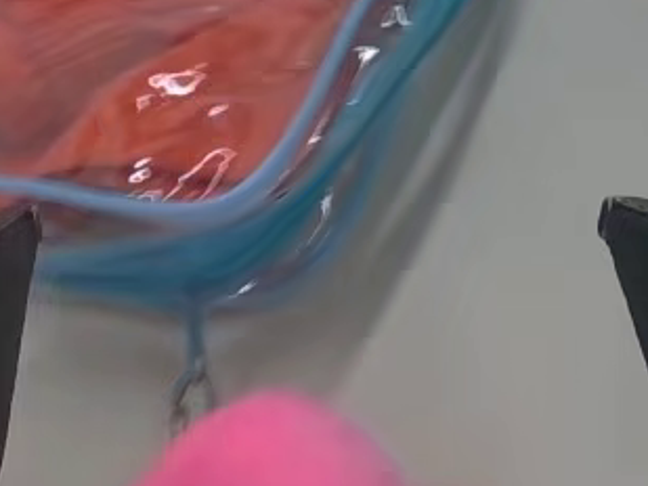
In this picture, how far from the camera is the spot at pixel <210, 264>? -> That's 20.2 cm.
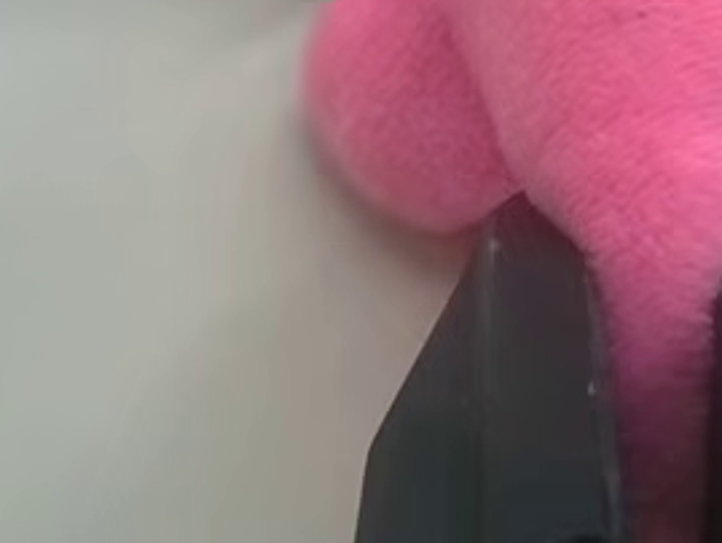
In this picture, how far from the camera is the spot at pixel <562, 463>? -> That's 6.1 cm.
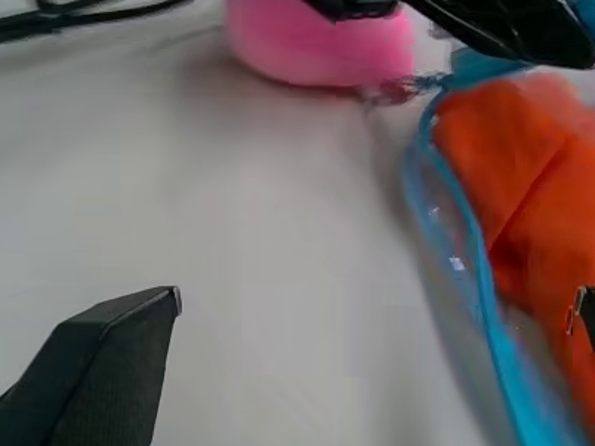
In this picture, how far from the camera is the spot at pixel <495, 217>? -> That's 19.3 cm.
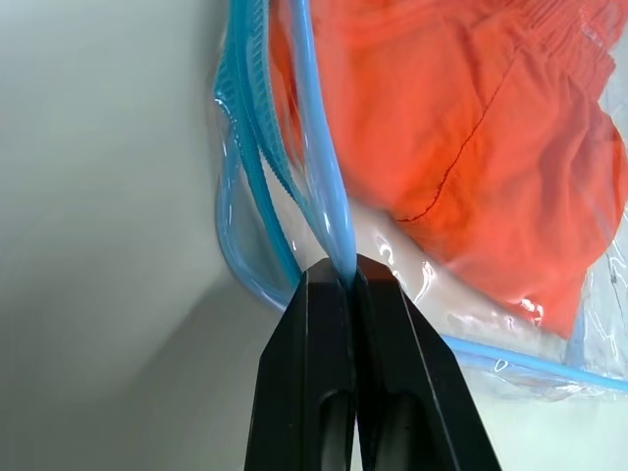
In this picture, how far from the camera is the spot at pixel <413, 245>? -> That's 14.4 cm.
